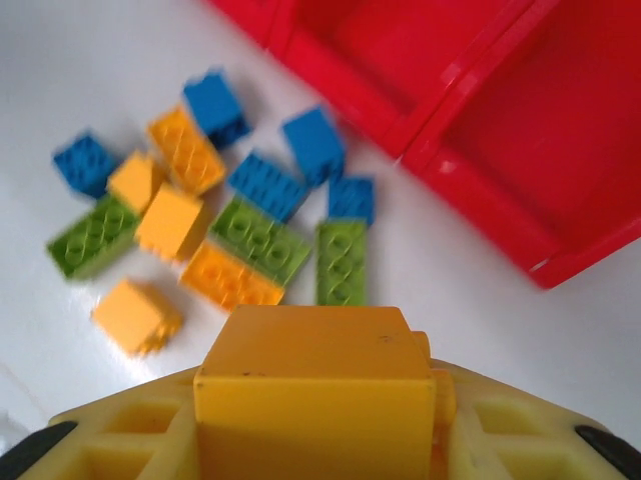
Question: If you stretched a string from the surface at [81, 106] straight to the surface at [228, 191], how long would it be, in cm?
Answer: 14.0cm

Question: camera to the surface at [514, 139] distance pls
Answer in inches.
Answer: 11.0in

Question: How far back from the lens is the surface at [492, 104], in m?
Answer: 0.285m

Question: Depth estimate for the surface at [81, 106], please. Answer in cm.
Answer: 30.4cm

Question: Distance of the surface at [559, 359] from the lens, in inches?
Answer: 10.1in

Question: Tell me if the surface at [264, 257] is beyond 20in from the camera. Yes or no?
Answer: no

